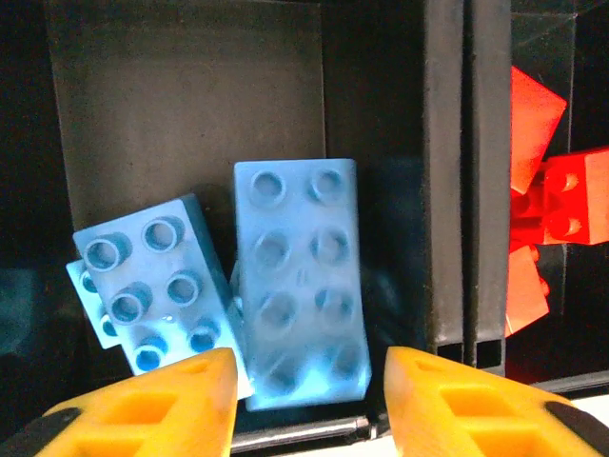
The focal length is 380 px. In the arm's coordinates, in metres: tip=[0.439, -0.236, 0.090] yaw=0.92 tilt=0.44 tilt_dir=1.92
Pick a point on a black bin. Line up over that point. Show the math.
Black bin: pixel (191, 95)
Going straight down, the gripper lands at: (301, 350)
Offset right in the image ≈ -0.029 m
Offset up in the image ≈ 0.081 m
Image right, in the arm's axes = (cos(yaw), sin(yaw)) = (cos(0.92), sin(0.92)) = (0.606, 0.796)
Image up, in the arm's axes = (-sin(yaw), cos(yaw)) = (-0.796, 0.606)
Move = offset right × image right + offset up × image up = -0.029 × (0.606, 0.796) + 0.081 × (-0.796, 0.606) = (-0.082, 0.026) m
Target = tip + move = (0.439, -0.236) + (-0.082, 0.026) = (0.357, -0.210) m
Length of the move = √((-0.082)² + 0.026²) = 0.086 m
Lined up before moving (within 0.02 m)? 0.086 ≥ 0.02, so no
